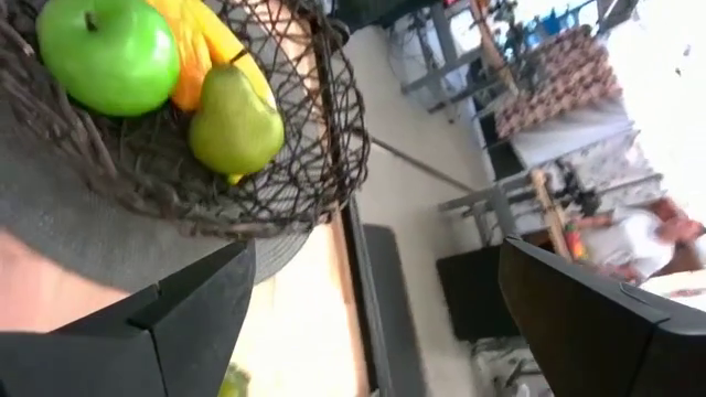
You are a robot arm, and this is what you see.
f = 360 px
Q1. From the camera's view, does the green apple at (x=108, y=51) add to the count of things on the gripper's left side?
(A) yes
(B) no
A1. (A)

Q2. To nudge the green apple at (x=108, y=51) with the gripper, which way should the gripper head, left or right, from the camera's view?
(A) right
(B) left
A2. (B)

